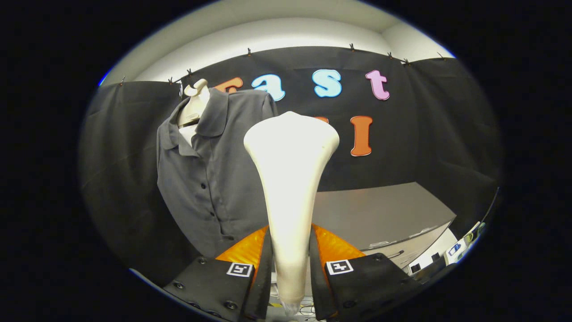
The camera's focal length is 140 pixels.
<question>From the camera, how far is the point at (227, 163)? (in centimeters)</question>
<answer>31.4cm</answer>
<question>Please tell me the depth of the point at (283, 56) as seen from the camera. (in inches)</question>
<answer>29.3in</answer>
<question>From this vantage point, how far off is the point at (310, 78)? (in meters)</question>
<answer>0.797m</answer>
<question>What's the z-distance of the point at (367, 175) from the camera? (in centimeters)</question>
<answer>101.1cm</answer>
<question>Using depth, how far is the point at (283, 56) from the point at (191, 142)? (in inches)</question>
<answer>37.6in</answer>
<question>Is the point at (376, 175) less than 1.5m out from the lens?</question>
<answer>yes</answer>
